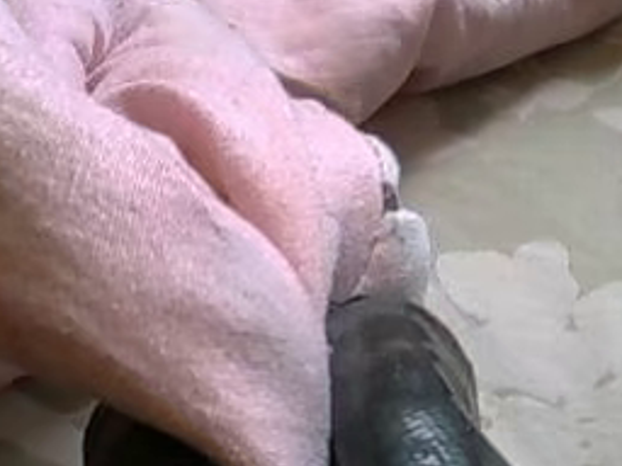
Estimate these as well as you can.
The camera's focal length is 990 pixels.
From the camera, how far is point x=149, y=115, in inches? 3.4 inches from the camera.
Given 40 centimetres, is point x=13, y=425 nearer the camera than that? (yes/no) yes
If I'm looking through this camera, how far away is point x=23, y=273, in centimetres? The camera is 6.2 centimetres from point x=23, y=273.
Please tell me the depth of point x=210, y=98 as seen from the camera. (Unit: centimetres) Around 9.0 centimetres.
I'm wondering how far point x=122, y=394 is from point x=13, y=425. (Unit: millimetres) Around 176 millimetres, point to point.
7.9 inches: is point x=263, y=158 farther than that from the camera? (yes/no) no
